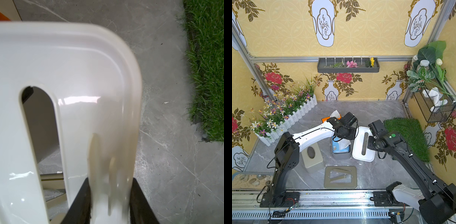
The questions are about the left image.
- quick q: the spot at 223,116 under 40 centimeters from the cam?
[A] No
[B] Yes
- B
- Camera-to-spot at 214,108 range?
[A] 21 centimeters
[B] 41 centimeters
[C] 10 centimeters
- A
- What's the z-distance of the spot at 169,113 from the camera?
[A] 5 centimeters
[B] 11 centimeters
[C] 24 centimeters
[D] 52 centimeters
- C
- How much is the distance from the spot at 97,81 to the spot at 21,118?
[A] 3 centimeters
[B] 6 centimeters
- B
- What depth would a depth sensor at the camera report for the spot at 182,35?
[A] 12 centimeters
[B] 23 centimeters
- B
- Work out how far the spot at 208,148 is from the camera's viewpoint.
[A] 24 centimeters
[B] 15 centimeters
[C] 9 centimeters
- A
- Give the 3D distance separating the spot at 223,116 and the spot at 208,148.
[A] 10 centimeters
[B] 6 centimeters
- B
